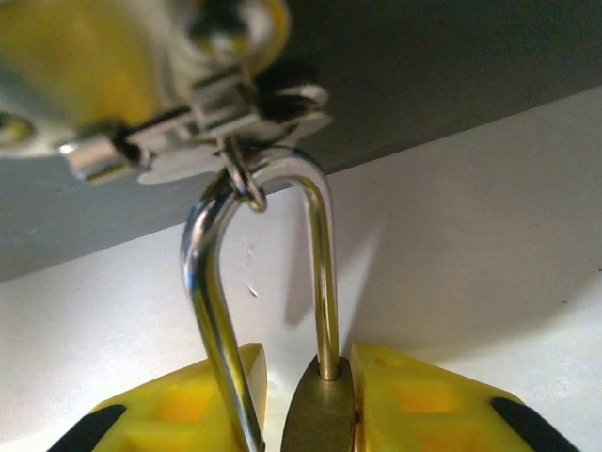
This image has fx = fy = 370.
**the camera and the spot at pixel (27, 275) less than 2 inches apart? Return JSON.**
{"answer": false}

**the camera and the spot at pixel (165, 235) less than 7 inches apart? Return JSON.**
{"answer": true}

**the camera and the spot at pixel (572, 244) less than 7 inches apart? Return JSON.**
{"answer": true}

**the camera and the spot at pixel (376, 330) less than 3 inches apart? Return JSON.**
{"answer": false}

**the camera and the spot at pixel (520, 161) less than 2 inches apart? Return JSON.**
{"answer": false}

